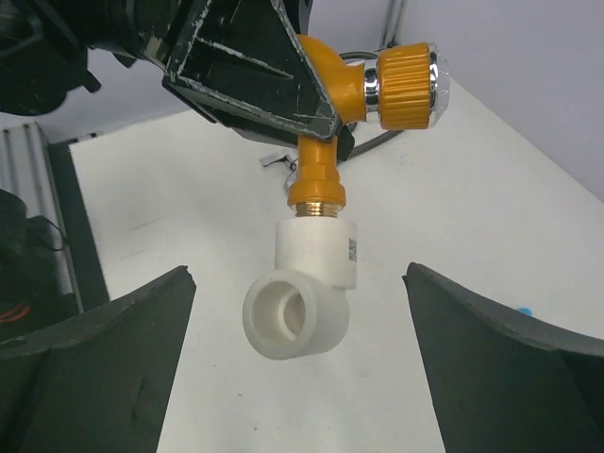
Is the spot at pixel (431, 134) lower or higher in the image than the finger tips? higher
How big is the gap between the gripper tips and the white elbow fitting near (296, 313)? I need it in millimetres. 16 millimetres
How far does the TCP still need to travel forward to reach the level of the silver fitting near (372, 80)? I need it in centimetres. 7.2 centimetres
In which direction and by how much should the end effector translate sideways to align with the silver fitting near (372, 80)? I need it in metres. 0.032 metres to the right
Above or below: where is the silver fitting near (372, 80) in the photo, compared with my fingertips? above
